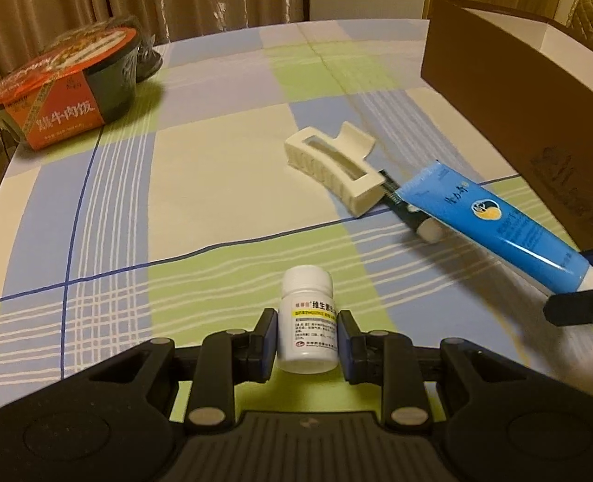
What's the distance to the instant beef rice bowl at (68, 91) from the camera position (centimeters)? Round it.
Roughly 27 cm.

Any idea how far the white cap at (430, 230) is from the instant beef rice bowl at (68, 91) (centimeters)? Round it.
Close to 36 cm.

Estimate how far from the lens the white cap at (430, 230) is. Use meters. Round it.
0.23 m, roughly.

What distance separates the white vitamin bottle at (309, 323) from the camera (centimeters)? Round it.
I'd estimate 14 cm.

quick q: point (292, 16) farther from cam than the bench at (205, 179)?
yes

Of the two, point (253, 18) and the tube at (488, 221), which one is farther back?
Farther: point (253, 18)

